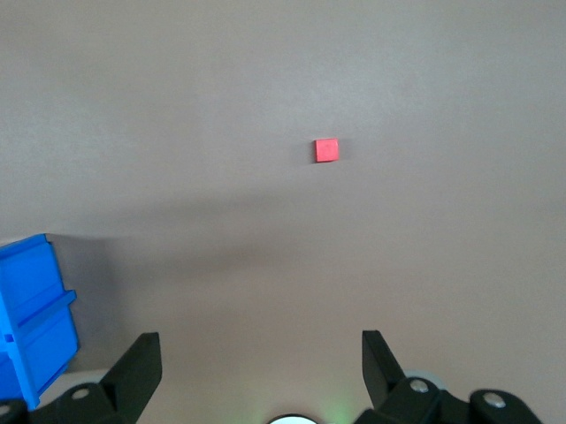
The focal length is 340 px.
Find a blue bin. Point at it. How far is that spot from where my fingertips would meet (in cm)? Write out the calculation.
Where the fingertips would meet: pixel (262, 337), depth ≈ 16.4 cm
Blue bin: pixel (38, 335), depth ≈ 55.6 cm
Forward = object depth - fingertip depth = 55.6 - 16.4 = 39.2 cm
Right of the fingertips ≈ -39.4 cm
Down from the fingertips ≈ 14.1 cm
Total distance = √(forward² + right² + down²) = √(39.2² + (-39.4)² + 14.1²) = 57.3 cm
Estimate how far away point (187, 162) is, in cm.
59.7
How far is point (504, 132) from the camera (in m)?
0.58
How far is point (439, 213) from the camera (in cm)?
61.0
